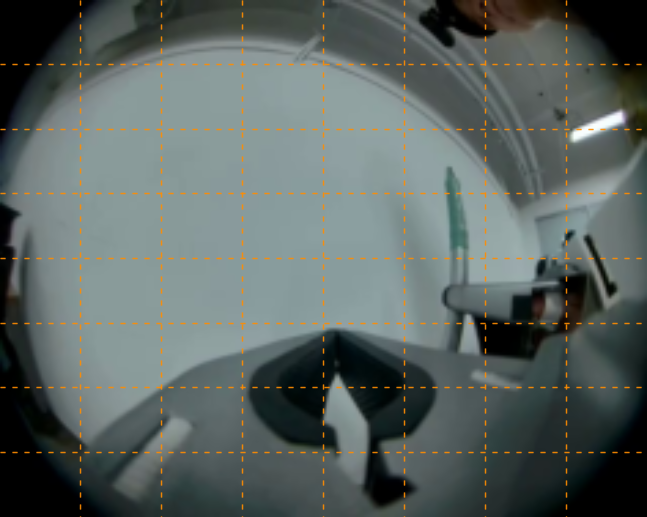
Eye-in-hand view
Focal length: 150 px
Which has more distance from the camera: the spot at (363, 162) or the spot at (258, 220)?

The spot at (363, 162)

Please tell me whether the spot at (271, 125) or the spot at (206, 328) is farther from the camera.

The spot at (271, 125)

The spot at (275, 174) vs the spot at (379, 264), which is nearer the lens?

The spot at (275, 174)

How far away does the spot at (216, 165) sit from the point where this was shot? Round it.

26 cm

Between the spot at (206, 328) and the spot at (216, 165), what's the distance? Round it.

35 cm

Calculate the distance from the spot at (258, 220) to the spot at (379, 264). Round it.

30 cm

